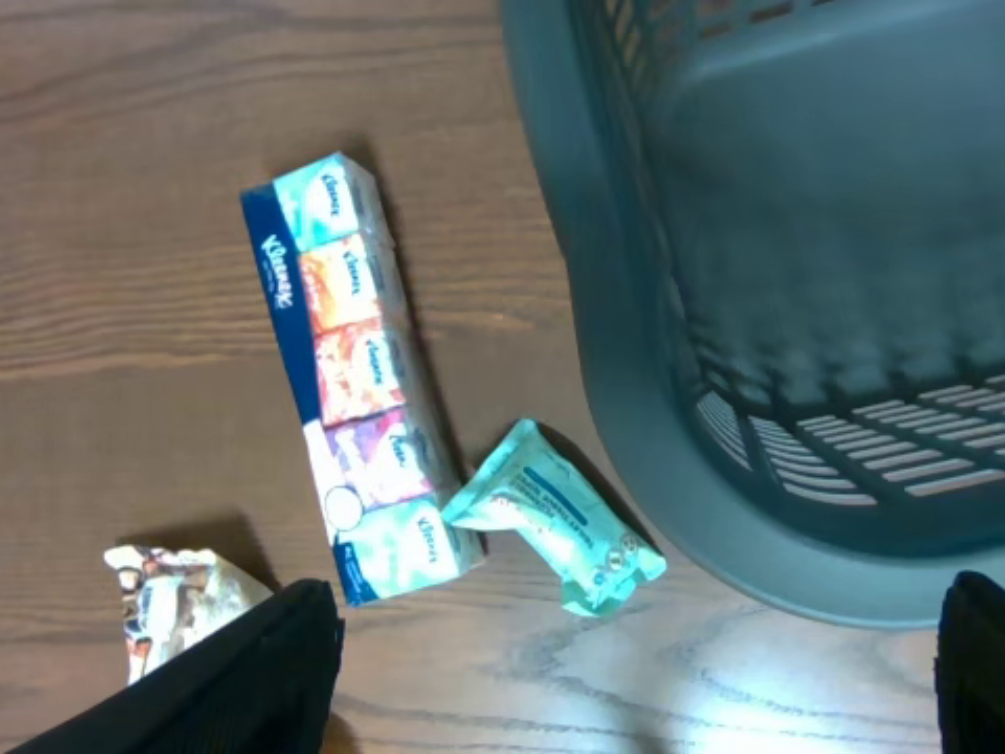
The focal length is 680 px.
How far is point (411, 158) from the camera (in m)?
0.473
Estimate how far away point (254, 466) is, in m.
0.474
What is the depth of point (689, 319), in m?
0.402
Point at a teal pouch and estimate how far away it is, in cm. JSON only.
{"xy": [530, 495], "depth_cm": 40.0}
